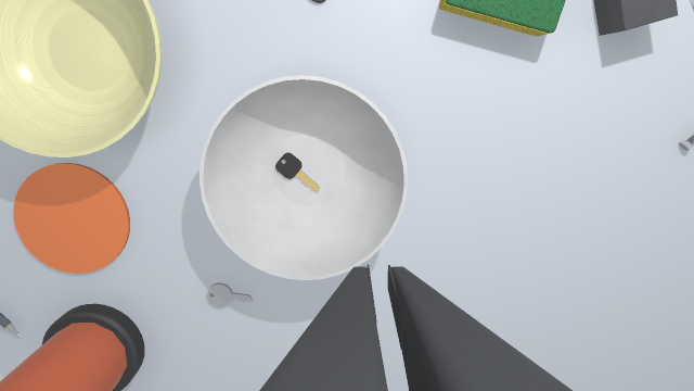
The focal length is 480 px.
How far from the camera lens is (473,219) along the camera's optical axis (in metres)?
0.44

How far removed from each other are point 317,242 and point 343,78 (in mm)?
144

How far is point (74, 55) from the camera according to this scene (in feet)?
1.33

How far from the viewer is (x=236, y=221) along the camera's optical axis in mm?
405

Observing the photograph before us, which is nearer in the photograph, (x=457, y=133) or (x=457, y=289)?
(x=457, y=133)

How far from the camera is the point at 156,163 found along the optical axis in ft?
1.41

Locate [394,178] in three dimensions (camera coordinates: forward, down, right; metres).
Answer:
(0.392, -0.014, 0.038)

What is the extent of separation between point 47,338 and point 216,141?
25.7 cm

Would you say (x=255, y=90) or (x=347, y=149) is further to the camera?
(x=347, y=149)

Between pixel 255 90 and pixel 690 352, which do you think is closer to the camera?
pixel 255 90

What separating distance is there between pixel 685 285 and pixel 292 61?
1.380ft

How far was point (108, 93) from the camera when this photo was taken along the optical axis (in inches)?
16.20

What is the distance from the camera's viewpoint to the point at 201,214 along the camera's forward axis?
1.446 ft

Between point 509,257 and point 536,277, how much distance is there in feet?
0.11

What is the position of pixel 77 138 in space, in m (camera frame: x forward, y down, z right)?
(0.391, -0.046, -0.219)

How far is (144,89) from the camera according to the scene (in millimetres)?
395

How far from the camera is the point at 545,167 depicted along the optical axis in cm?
43.1
